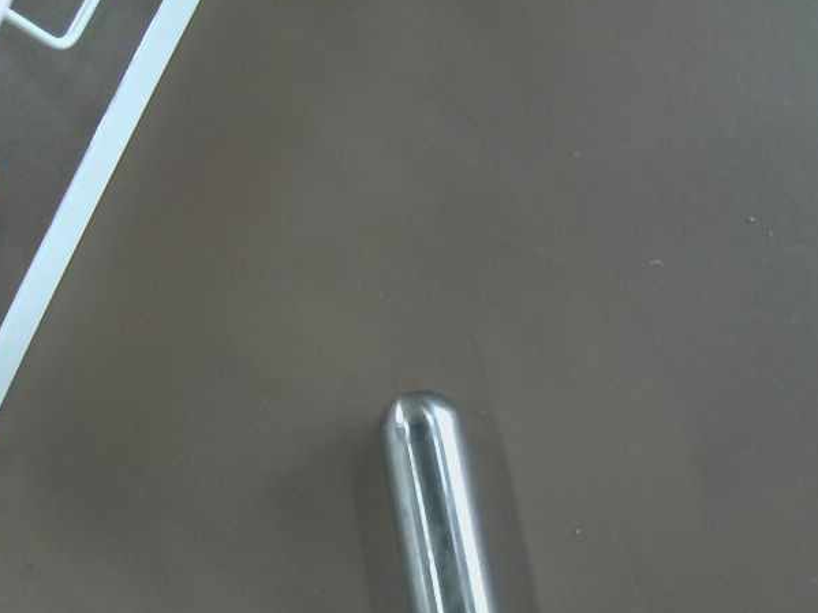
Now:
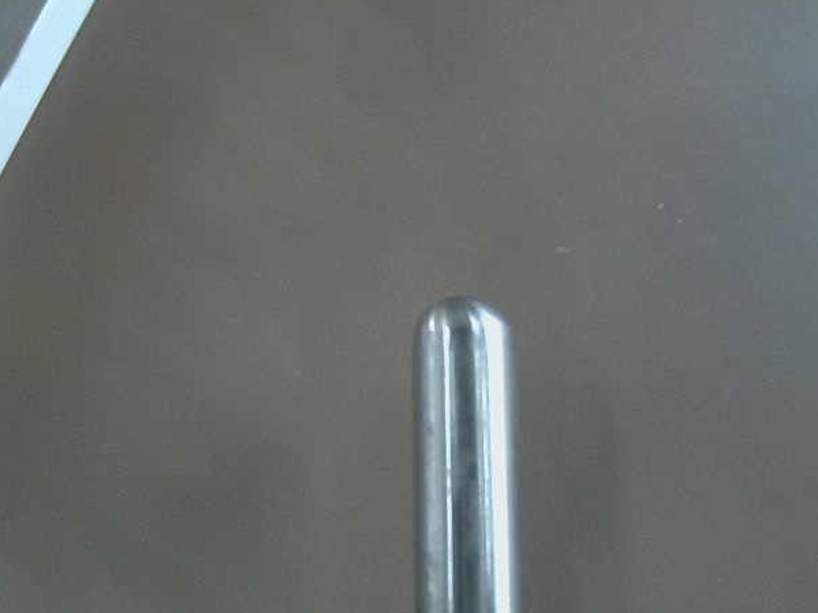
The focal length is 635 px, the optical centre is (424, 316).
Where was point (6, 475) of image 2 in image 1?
[121, 483]
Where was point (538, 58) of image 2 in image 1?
[630, 72]
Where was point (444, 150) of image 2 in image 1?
[538, 165]
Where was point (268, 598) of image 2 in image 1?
[377, 599]
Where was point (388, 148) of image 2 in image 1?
[483, 163]
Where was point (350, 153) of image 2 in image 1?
[446, 168]
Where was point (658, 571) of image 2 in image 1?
[752, 572]
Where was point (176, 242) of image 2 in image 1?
[279, 257]
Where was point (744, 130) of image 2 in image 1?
out of view
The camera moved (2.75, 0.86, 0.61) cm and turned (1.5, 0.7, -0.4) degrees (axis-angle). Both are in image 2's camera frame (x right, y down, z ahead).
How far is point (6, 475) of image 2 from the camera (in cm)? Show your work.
Same point in image 1: (121, 483)
Lens distortion: small
Without the rotation = (121, 483) rotated by (-1.5, -0.7, 0.4) degrees = (108, 500)
Parallax in x = 108 - 6 = 102 px
Pixels from centre = 108 - 424 = -316 px
Depth = (focal length * move right - pixels from centre * move ahead) / parallax = (635 * 2.75 - (-316) * 0.61) / 102 = (1746.25 - (-192.76)) / 102 = 1939.01 / 102 = 19.0 cm
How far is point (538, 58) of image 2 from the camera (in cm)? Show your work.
Same point in image 1: (630, 72)
Lens distortion: small
Without the rotation = (630, 72) rotated by (-1.5, -0.7, 0.4) degrees = (621, 93)
Parallax in x = 621 - 538 = 83 px
Pixels from centre = 621 - 424 = 197 px
Depth = (focal length * move right - pixels from centre * move ahead) / parallax = (635 * 2.75 - 197 * 0.61) / 83 = (1746.25 - 120.17) / 83 = 1626.08 / 83 = 19.6 cm
